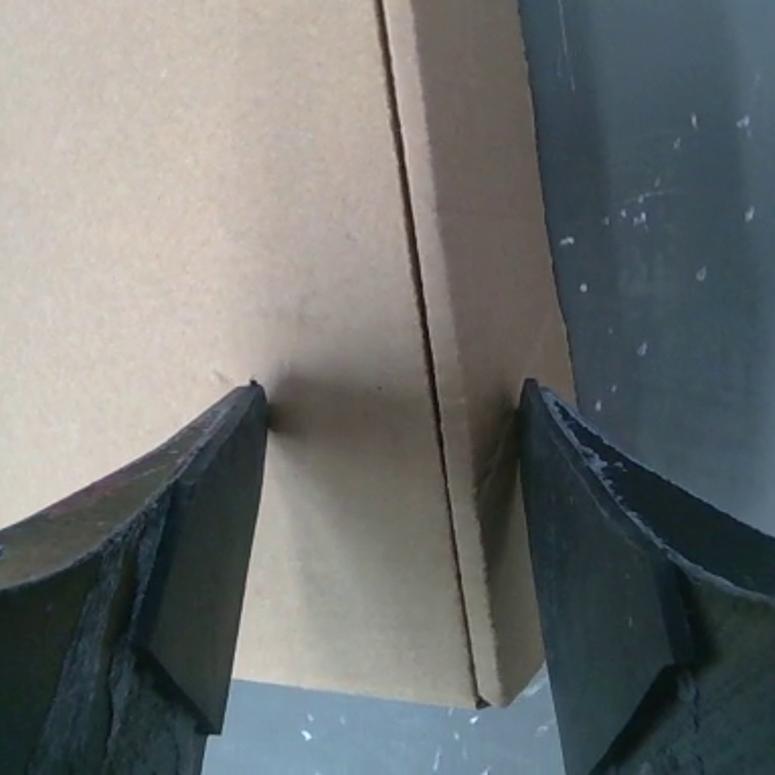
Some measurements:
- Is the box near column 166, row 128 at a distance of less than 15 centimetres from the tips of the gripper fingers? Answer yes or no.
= Yes
